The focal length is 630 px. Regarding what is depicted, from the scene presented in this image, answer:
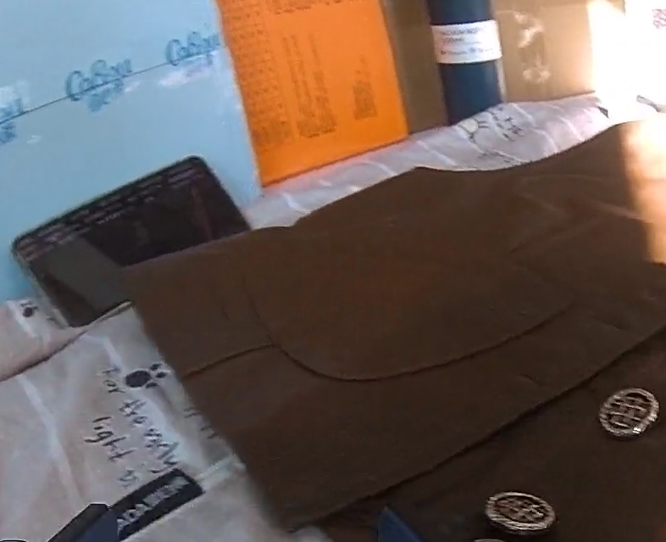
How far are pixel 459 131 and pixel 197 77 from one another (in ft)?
0.794

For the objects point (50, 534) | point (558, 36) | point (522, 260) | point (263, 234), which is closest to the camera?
point (50, 534)

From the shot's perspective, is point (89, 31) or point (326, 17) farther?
point (326, 17)

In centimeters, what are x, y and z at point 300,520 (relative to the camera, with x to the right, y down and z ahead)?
(-0.9, 7.6, 18.3)

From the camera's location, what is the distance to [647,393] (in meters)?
0.199

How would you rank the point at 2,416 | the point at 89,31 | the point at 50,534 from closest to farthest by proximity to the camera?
the point at 50,534 → the point at 2,416 → the point at 89,31

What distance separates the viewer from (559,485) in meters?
0.179

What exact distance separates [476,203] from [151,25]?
0.263 m

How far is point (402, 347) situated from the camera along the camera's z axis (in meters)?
0.257

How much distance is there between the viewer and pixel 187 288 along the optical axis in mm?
307

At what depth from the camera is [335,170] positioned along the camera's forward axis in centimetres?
55.8

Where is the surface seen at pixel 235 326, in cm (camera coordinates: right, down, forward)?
(-4.4, 2.5, 28.5)

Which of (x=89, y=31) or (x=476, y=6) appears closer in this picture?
(x=89, y=31)

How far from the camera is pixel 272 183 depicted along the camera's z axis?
23.48 inches

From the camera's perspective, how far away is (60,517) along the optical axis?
197mm

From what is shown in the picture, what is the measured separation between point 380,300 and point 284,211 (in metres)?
0.215

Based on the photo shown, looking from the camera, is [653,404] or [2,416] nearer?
[653,404]

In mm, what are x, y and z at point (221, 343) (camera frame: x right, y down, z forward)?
(-49, 32, 277)

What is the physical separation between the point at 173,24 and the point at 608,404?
398 millimetres

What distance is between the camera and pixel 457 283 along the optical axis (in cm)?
29.5

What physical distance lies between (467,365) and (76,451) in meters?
0.159

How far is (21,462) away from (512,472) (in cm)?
18.8

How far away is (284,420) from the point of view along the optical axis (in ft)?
0.746
